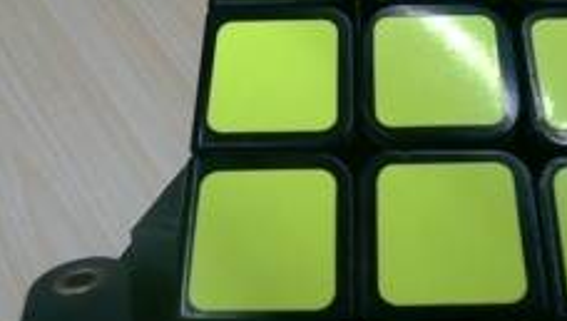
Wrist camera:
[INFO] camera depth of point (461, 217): 6.6 cm
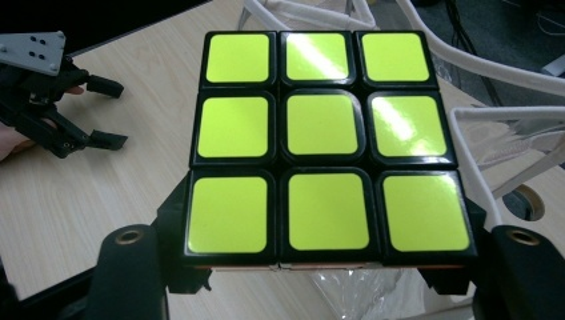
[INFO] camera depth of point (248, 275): 30.4 cm
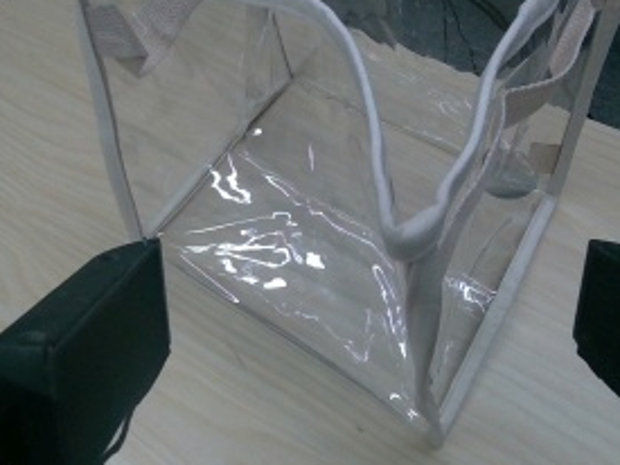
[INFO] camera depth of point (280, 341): 31.9 cm
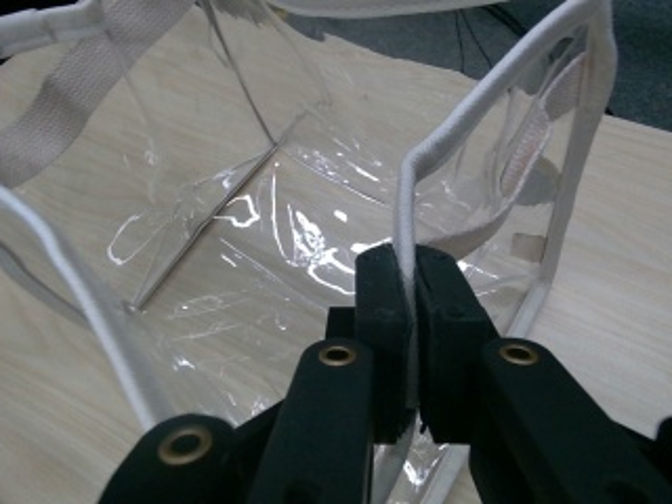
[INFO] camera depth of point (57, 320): 34.8 cm
